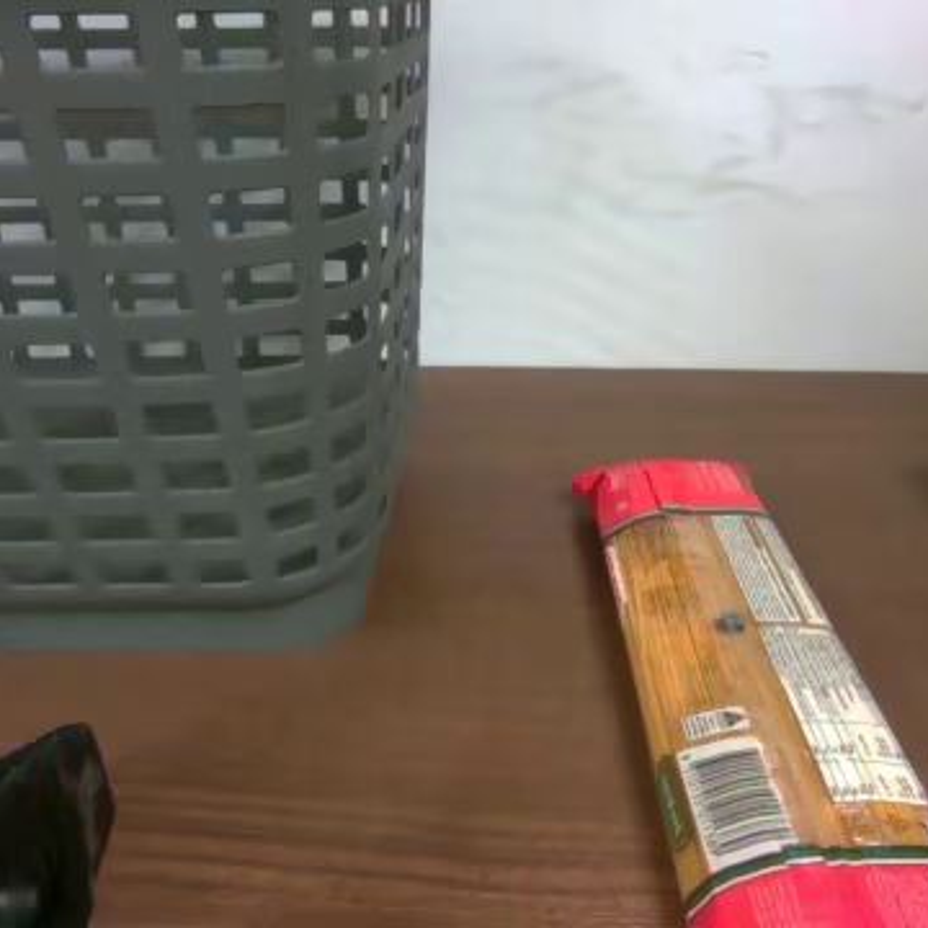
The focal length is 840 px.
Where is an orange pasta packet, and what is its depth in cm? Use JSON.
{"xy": [792, 795], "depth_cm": 25.5}
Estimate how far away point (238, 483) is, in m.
0.296
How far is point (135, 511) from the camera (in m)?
0.301
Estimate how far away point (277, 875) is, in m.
0.269
